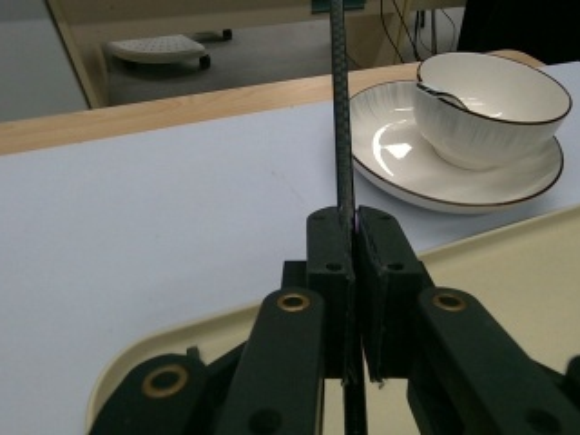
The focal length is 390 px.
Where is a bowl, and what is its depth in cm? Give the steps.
Location: (484, 131)
Edges: (413, 103), (562, 122)
Apparent span = sqrt((562 - 413)^2 + (122 - 103)^2) = 150 px
Real span ≈ 10.1 cm
Distance = focal length * real span / apparent span = 390 * 10.1 / 150 = 26.3 cm
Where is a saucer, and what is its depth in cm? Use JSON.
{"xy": [397, 160], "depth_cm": 32.8}
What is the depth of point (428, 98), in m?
0.28
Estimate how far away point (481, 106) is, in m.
0.34
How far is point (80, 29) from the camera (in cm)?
116.3
